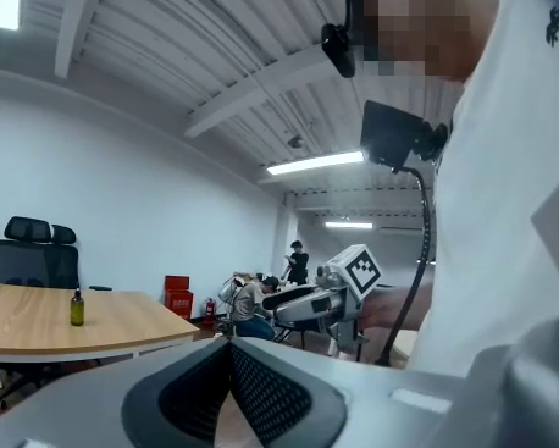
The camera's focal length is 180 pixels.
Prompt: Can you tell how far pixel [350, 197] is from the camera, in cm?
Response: about 368.6 cm

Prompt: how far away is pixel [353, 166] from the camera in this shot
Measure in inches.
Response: about 112.4 in

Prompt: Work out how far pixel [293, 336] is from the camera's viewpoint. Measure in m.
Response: about 2.211 m

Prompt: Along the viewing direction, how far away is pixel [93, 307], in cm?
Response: about 51.9 cm

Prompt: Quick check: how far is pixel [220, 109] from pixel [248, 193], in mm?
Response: about 1528 mm

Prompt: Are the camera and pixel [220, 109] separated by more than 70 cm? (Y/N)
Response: Y

